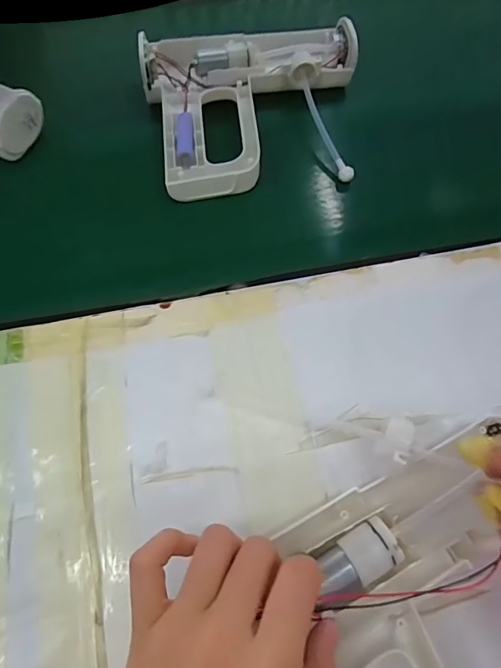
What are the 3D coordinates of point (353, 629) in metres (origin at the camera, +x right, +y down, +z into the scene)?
(0.056, 0.162, 0.244)

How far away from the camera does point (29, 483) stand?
0.279 m

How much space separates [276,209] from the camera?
1.518 ft

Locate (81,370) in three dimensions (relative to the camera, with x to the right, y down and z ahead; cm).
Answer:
(-11.8, 2.5, 31.2)

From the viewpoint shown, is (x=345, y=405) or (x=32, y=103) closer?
(x=345, y=405)

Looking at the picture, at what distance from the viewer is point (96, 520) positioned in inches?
10.76

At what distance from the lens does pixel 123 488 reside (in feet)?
0.920

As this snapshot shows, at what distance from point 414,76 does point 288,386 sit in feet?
2.781

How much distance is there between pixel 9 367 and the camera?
310mm

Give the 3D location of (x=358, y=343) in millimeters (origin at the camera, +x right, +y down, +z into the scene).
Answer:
(81, 7, 333)

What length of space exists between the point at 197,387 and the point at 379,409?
0.413 ft

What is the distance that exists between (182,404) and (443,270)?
233 mm

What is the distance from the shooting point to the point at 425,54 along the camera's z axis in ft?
2.779

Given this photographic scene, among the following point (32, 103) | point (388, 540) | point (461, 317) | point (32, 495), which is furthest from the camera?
point (32, 103)

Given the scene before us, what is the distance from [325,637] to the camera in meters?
0.218

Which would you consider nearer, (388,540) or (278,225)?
(388,540)

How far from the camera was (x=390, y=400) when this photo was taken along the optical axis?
12.27 inches

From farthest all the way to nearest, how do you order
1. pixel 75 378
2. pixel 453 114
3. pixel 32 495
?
pixel 453 114
pixel 75 378
pixel 32 495

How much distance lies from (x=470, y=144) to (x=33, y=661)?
1.054 metres

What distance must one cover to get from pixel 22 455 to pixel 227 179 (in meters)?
0.267

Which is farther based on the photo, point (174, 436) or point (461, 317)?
point (461, 317)

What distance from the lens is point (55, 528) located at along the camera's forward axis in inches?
10.63

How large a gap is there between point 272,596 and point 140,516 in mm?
115
